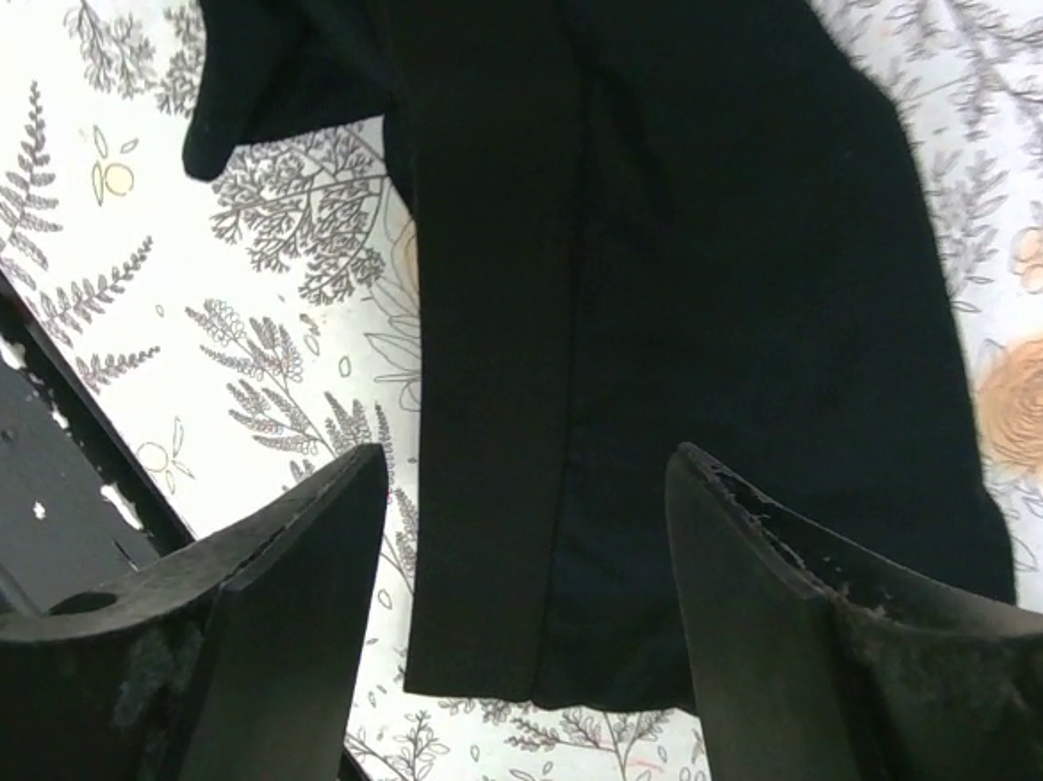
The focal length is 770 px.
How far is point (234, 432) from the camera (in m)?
0.208
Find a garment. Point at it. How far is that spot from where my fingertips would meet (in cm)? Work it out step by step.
Where the fingertips would meet: at (522, 457), depth ~ 14.9 cm
Garment: at (683, 291), depth ~ 20.4 cm
Ahead = object depth - fingertip depth = 20.4 - 14.9 = 5.5 cm
Right of the fingertips ~ 4.2 cm
Down from the fingertips ~ -3.7 cm
Straight-line distance = sqrt(ahead**2 + right**2 + down**2) = sqrt(5.5**2 + 4.2**2 + (-3.7)**2) = 7.8 cm
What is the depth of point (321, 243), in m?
0.197
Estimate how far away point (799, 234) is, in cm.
20.0
